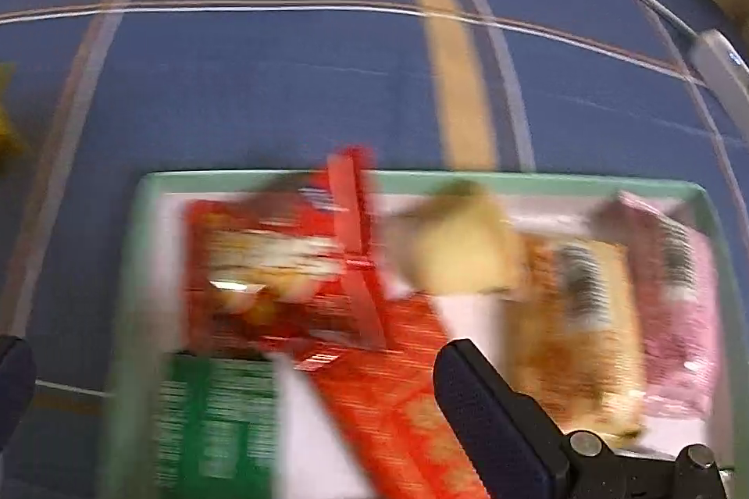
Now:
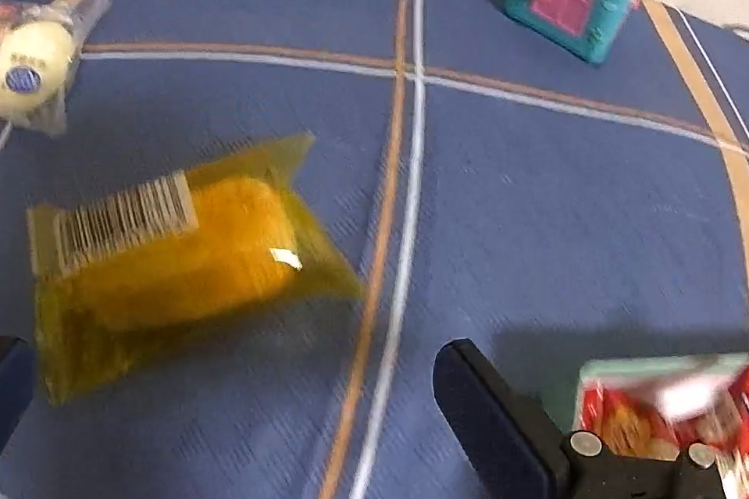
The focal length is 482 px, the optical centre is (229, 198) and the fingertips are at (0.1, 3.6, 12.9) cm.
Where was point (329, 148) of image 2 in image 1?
[37, 70]
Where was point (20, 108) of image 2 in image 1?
out of view
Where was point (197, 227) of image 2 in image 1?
out of view
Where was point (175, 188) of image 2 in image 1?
out of view
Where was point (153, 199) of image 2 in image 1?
out of view
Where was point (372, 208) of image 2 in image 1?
[55, 104]
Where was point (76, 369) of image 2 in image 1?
out of view
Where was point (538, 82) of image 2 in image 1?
out of view
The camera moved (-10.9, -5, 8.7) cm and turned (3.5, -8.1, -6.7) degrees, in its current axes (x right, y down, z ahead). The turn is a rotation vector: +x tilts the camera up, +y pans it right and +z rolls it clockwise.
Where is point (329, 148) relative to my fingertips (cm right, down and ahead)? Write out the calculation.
In image 1: (37, 70)
Lens distortion: too large to triangulate
Depth ≈ 20.0 cm
Right of the camera = (x - centre x) × depth / focal length = (329 - 229) × 20.0 / 482 = 4.1 cm
Down from the camera = (y - centre y) × depth / focal length = (148 - 198) × 20.0 / 482 = -2.1 cm
From the fingertips = (right, down, depth) - fingertips = (4.1, -2.1, 20.0) - (0.1, 3.6, 12.9) = (4.0, -5.7, 7.1) cm
Between the fingers? no
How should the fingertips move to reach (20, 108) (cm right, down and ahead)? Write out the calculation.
In image 1: out of view, so can't triangulate
Depth ≈ 21.7 cm
Right of the camera ≈ -10.2 cm
Down from the camera ≈ -4.4 cm
From the fingertips = (right, down, depth) - fingertips = (-10.2, -4.4, 21.7) - (0.1, 3.6, 12.9) = (-10.3, -8.0, 8.8) cm
Between the fingers? no
